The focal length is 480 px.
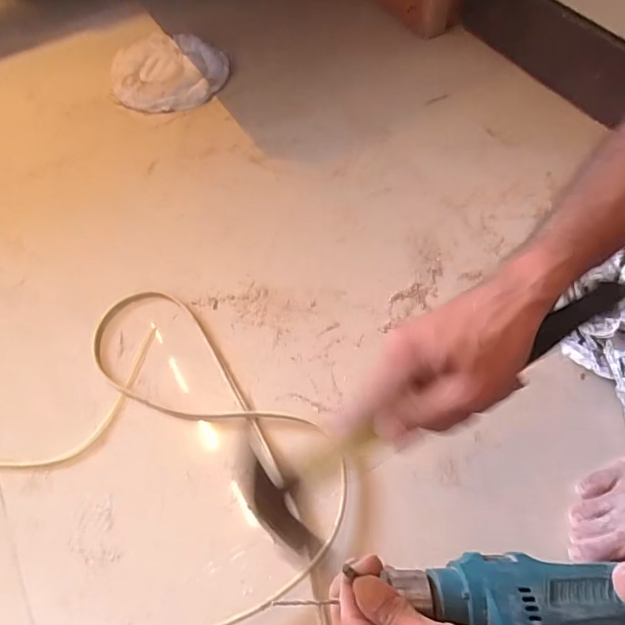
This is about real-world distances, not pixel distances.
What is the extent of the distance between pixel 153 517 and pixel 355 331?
28.1 centimetres

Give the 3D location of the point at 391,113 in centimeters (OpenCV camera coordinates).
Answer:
(11.8, -29.7, 72.1)

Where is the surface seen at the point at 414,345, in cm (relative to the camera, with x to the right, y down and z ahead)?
(6.3, 2.0, 29.9)

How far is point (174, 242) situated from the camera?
0.639 metres

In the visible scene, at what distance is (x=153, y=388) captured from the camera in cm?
51.6

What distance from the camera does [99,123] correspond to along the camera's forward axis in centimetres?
74.8

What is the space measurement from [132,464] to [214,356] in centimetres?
13.6

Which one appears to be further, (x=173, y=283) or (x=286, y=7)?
(x=286, y=7)

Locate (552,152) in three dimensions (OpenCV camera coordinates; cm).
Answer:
(33.5, -22.3, 67.3)

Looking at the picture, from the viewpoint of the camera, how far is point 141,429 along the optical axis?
19.60 inches

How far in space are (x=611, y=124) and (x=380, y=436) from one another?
64.5cm

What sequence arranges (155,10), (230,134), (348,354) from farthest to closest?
(155,10), (230,134), (348,354)

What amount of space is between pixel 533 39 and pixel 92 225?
715 millimetres

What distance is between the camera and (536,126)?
701 mm

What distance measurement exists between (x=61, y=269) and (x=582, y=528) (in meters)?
0.647

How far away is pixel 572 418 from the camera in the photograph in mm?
492

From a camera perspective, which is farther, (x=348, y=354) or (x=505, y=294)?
(x=348, y=354)

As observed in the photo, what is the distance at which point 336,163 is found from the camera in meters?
0.682

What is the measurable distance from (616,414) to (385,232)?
0.330 meters

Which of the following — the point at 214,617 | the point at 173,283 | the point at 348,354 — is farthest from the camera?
the point at 173,283

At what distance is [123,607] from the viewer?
420mm

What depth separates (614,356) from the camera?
1.509 feet

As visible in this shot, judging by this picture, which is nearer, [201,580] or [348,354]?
[201,580]
